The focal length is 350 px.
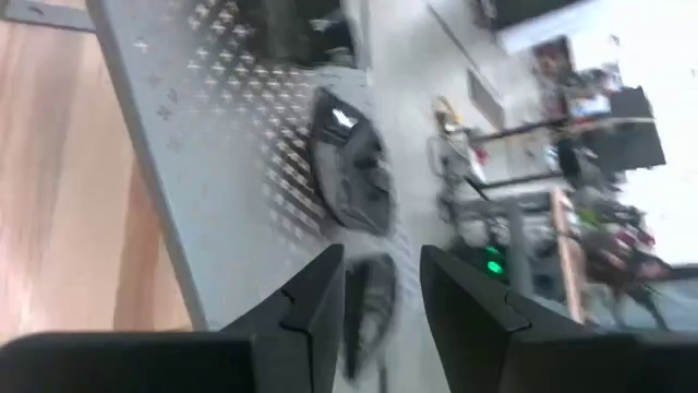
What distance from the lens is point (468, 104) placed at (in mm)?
3504

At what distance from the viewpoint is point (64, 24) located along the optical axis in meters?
0.254

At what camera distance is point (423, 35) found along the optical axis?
2.885 meters

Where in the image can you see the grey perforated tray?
(207, 164)

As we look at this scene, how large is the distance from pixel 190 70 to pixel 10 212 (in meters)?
0.153

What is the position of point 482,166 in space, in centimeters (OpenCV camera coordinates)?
(116.6, -31.8, 321.9)

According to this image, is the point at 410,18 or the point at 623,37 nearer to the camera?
the point at 410,18

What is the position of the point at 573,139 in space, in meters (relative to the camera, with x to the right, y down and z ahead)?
(1.716, -0.489, 2.762)

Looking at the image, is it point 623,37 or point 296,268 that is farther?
point 623,37

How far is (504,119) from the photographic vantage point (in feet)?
13.241

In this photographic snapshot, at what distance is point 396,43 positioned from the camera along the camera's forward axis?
244.3 cm

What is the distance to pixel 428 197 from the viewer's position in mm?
2510

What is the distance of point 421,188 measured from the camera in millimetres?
2454

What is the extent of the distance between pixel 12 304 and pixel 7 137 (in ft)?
0.338

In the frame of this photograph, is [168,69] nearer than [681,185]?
Yes

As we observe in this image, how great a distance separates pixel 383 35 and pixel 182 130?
240.0cm

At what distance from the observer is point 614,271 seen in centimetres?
269.6

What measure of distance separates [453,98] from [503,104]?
1250 millimetres
